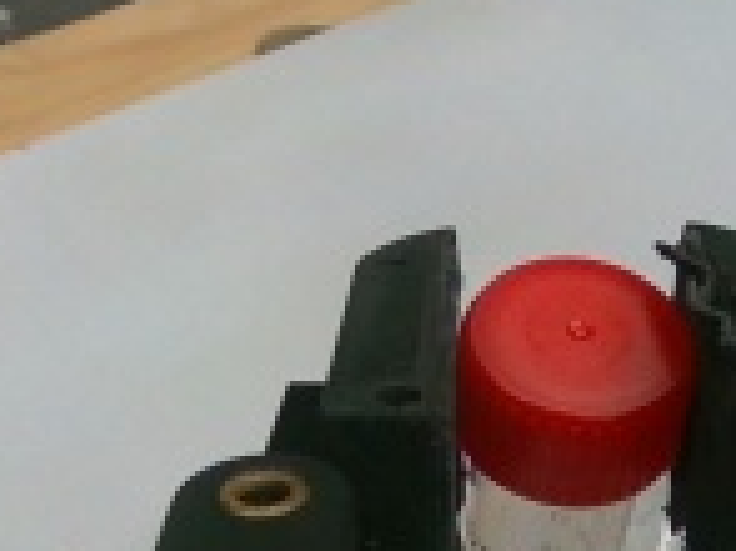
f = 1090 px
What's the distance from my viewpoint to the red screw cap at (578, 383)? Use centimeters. roughly 8.3 centimetres
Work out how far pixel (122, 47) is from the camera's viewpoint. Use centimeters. roughly 52.8 centimetres
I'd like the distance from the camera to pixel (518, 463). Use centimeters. roughly 8.6 centimetres
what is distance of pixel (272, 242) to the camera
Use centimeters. roughly 40.7 centimetres
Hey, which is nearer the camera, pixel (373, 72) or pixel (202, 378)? pixel (202, 378)
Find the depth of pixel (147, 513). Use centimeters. roughly 32.1 centimetres
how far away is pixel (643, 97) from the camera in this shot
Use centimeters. roughly 48.8 centimetres
